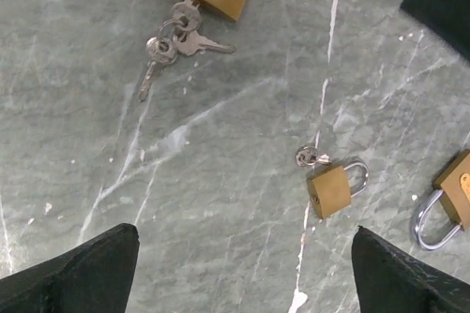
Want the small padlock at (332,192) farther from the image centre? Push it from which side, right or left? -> Left.
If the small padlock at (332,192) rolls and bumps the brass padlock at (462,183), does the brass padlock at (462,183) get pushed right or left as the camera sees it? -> Right.
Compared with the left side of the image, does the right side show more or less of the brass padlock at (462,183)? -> More.
